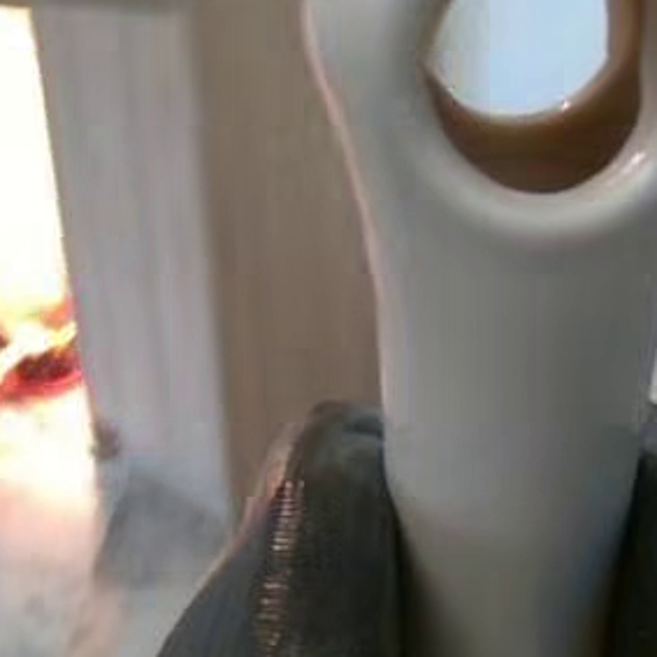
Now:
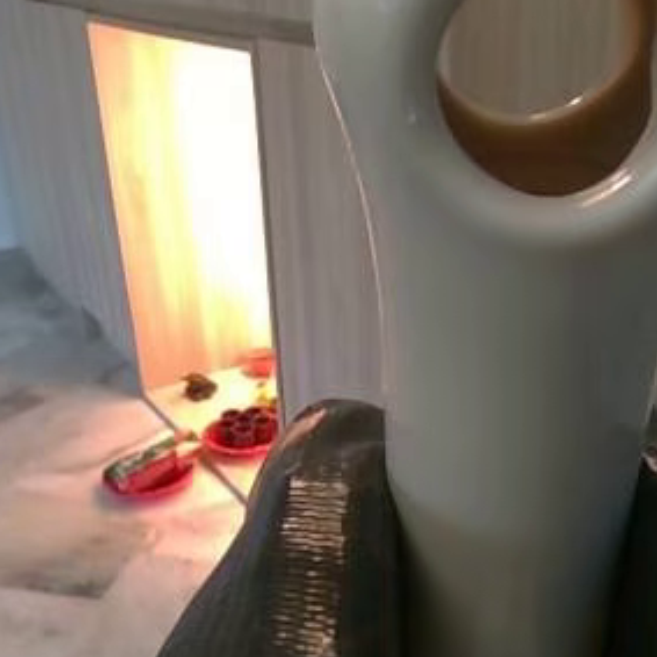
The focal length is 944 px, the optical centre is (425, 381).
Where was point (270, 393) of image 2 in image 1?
[64, 339]
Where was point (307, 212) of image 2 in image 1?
[83, 149]
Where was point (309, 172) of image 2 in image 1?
[82, 114]
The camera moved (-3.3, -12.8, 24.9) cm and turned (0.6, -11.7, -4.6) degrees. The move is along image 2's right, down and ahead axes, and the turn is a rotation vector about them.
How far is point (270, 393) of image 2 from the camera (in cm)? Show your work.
Same point in image 1: (64, 339)
Lens distortion: small
Without the rotation = (64, 339) rotated by (-0.6, 11.7, 4.6) degrees = (275, 331)
Disparity in y = 331 − 393 = -62 px
Pixels from centre = 331 − 381 = -50 px
Depth = (focal length × move down − pixels from centre × move ahead) / disparity = (944 × (-12.8) − (-50) × 24.9) / (-62) = (-12083.2 − (-1245)) / (-62) = -10838.2 / (-62) = 174.8 cm
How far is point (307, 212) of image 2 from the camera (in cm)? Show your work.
Same point in image 1: (83, 149)
Lens distortion: small
Without the rotation = (83, 149) rotated by (-0.6, 11.7, 4.6) degrees = (307, 153)
Disparity in y = 153 − 212 = -59 px
Pixels from centre = 153 − 381 = -228 px
Depth = (focal length × move down − pixels from centre × move ahead) / disparity = (944 × (-12.8) − (-228) × 24.9) / (-59) = (-12083.2 − (-5677.2)) / (-59) = -6406 / (-59) = 108.6 cm
